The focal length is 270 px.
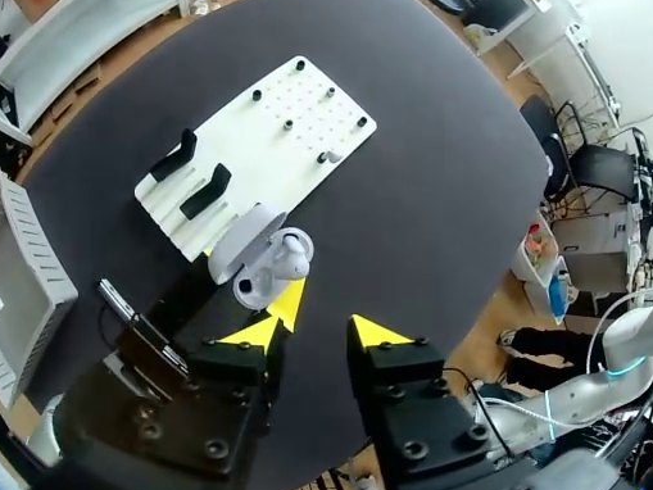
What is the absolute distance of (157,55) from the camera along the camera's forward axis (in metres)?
0.27

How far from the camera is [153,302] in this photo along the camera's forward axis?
0.912 feet

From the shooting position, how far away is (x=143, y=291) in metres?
0.28

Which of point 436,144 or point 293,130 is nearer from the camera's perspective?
point 293,130

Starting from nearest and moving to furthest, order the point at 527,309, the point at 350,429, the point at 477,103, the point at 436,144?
1. the point at 350,429
2. the point at 436,144
3. the point at 477,103
4. the point at 527,309

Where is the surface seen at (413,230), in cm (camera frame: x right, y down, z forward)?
(12.1, -1.9, 36.4)

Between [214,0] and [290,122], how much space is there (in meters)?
1.49

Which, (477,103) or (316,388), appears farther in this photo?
(477,103)

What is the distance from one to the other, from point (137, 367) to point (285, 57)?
15.90 inches

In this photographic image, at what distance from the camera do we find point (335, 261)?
33.5cm

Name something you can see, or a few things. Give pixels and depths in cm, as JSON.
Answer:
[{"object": "case", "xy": [264, 264], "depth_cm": 13.7}]

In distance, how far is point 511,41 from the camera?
4.788 feet

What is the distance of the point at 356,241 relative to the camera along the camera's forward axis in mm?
342

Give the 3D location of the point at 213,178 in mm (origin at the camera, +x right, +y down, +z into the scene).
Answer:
(-124, -71, 273)

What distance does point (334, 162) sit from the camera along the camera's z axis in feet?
0.99

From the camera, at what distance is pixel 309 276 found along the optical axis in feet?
1.07

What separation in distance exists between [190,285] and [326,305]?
0.717ft

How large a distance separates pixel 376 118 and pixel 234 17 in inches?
11.50
